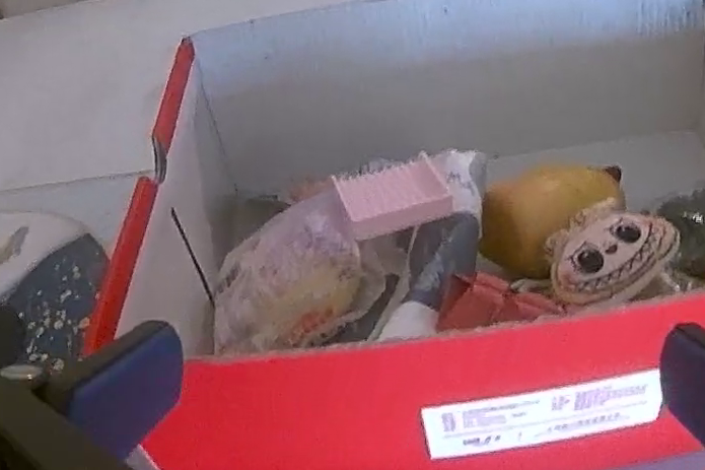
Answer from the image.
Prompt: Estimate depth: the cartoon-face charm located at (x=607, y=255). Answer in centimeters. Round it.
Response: It's roughly 28 cm from the lens.

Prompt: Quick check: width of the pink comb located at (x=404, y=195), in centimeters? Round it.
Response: 4 cm

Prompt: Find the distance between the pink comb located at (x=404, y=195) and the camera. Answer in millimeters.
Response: 309 mm.

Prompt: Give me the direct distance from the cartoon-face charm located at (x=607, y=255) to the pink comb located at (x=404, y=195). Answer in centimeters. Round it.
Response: That's roughly 9 cm.

